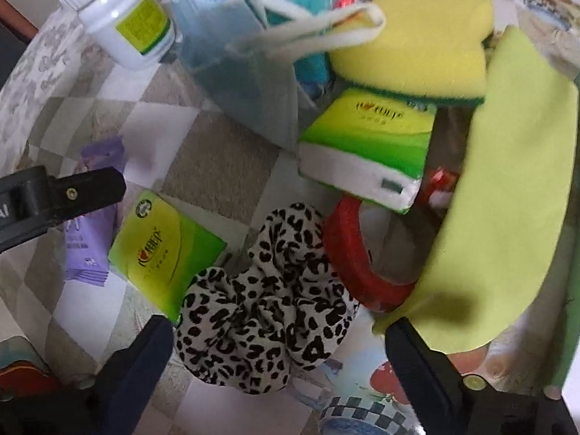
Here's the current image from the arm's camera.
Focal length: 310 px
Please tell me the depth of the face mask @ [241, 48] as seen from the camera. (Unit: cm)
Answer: 10.0 cm or so.
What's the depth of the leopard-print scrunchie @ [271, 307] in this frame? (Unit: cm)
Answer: 12.7 cm.
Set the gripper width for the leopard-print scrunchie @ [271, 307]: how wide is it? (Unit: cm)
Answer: roughly 5.3 cm
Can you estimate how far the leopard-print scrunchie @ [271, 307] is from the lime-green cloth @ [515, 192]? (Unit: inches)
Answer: About 4.6 in.
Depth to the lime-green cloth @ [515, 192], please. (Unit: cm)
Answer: Roughly 9.9 cm.
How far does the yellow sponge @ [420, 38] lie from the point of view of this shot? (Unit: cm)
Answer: 10.9 cm or so.
